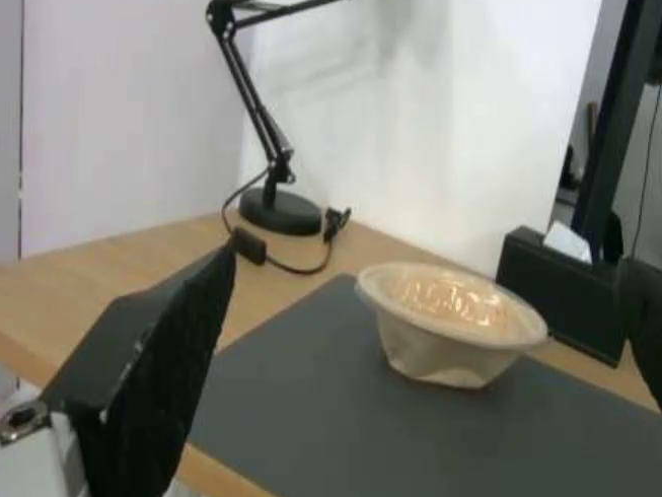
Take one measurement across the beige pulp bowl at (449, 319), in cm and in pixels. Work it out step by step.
True span ≈ 12.2 cm
Edge pixels: (437, 382), (459, 272)
Apparent span = √((459 − 437)² + (382 − 272)²) = 112 px
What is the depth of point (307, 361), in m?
0.521
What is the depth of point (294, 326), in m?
0.576
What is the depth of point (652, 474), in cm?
50.6
